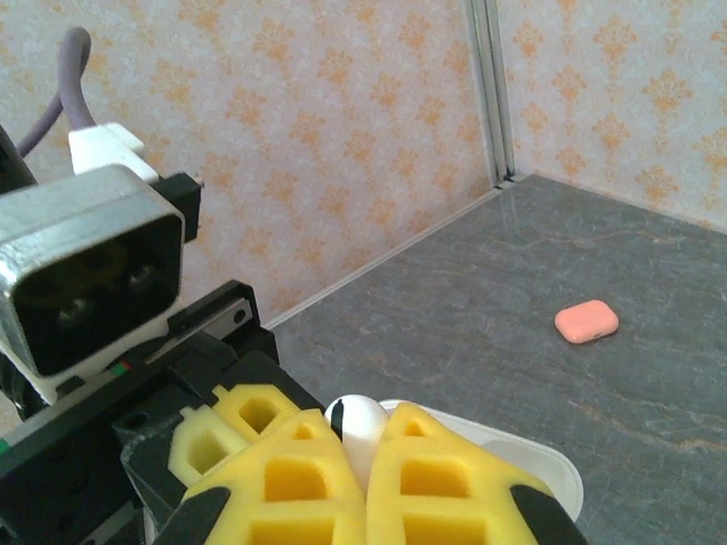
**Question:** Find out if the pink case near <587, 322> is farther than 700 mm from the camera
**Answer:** no

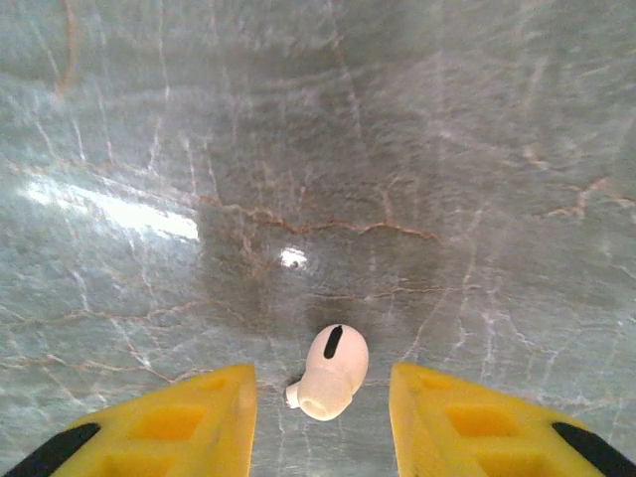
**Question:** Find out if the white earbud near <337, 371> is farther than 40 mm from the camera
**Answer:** yes

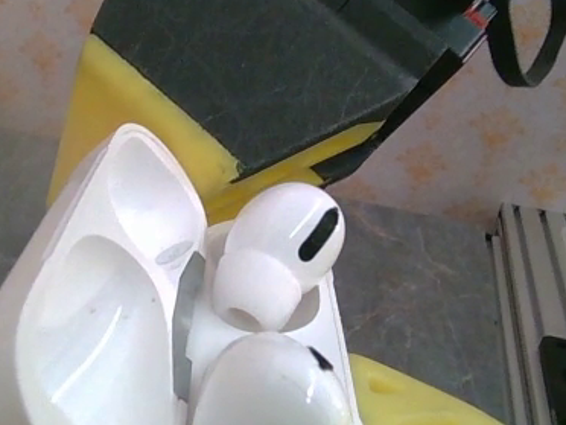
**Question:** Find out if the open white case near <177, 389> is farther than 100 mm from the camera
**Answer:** no

